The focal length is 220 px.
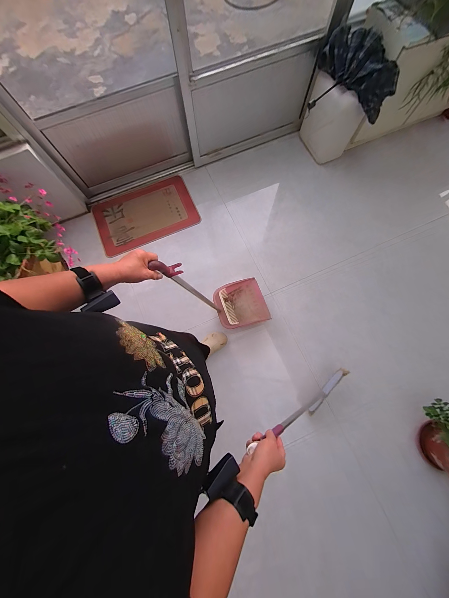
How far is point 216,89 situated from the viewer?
120.7 cm

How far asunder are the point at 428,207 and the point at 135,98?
6.690ft

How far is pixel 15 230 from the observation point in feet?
3.585

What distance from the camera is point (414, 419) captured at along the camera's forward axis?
3.913ft

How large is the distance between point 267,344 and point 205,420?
3.295 ft

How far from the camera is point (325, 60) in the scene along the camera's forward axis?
122.7cm

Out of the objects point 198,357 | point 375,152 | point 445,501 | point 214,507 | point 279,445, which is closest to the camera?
point 214,507

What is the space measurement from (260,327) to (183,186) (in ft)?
3.829

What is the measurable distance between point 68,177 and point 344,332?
77.83 inches

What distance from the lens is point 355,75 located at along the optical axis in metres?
1.147

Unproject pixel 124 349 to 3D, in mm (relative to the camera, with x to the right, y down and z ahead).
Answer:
(-122, 61, 264)

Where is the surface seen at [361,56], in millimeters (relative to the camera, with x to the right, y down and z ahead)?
(705, -1246, 1108)

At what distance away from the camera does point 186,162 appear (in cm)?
164.3

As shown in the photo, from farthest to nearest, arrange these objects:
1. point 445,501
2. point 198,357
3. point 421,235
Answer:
1. point 421,235
2. point 445,501
3. point 198,357

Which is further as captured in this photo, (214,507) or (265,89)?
(265,89)

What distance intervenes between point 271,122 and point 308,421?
1948 mm

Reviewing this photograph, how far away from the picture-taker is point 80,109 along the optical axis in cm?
111.8

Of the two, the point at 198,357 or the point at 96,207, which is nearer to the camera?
the point at 198,357

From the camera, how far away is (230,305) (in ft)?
3.975

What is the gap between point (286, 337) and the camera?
128.5 cm

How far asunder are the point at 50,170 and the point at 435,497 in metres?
2.760

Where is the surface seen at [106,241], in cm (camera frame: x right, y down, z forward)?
(-84.0, -40.7, 153.5)
